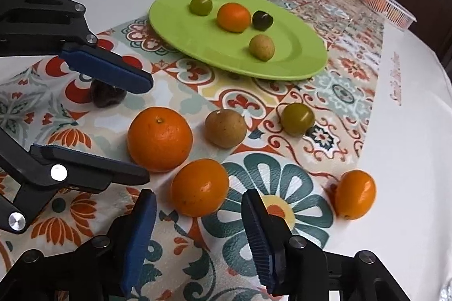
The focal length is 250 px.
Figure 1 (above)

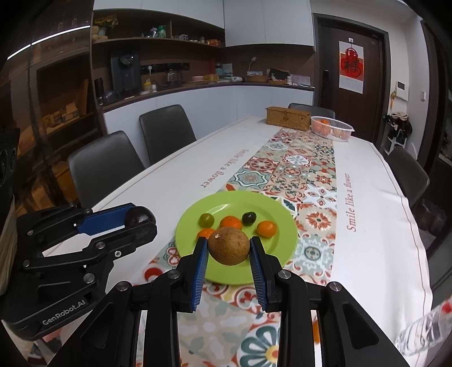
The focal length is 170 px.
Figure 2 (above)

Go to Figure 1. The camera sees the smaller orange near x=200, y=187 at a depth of 12 centimetres.
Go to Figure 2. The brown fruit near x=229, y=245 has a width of 3 centimetres.
